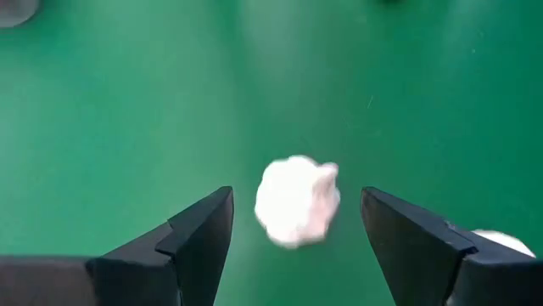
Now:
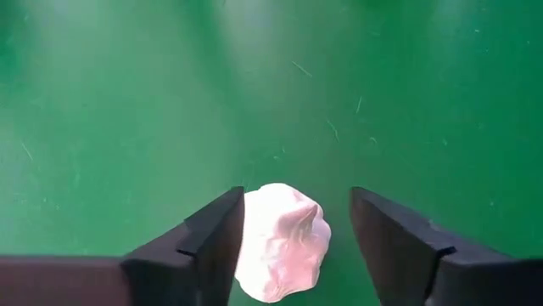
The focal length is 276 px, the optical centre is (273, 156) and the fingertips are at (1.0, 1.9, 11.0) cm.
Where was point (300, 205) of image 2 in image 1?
[319, 170]
